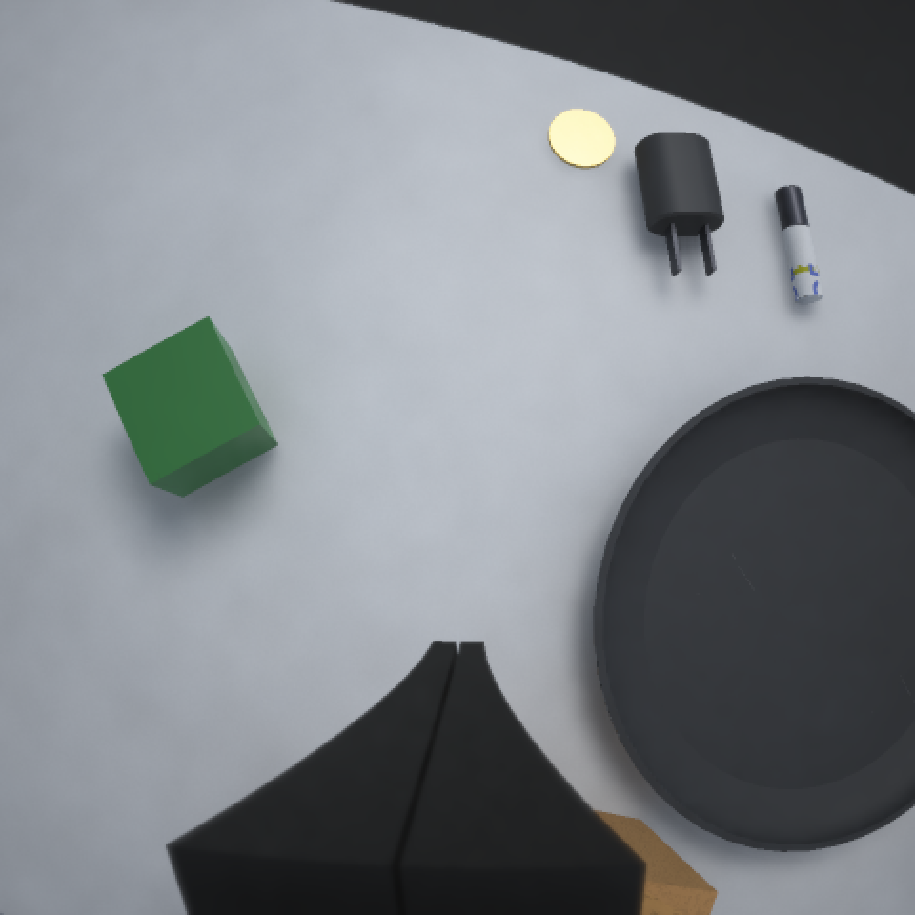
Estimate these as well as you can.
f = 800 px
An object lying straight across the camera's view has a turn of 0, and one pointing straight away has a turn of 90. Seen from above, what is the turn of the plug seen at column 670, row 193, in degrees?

Roughly 85 degrees.

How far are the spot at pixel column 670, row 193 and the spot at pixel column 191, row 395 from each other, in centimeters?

Roughly 16.4 cm.

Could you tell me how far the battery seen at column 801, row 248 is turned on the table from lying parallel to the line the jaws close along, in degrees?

Roughly 85 degrees.

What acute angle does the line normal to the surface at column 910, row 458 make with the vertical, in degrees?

Roughly 24 degrees.

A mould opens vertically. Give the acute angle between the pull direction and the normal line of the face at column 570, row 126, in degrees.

Roughly 0 degrees.

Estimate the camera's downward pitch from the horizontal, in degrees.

Roughly 81 degrees.

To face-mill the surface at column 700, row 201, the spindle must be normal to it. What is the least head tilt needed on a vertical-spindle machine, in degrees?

Roughly 2 degrees.

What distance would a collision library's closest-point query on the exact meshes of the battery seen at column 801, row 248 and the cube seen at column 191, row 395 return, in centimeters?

Roughly 18.5 cm.

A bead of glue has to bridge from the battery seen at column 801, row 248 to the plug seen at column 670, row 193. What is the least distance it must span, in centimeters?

Roughly 2.7 cm.

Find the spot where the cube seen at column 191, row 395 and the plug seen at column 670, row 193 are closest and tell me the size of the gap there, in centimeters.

Roughly 14.1 cm.

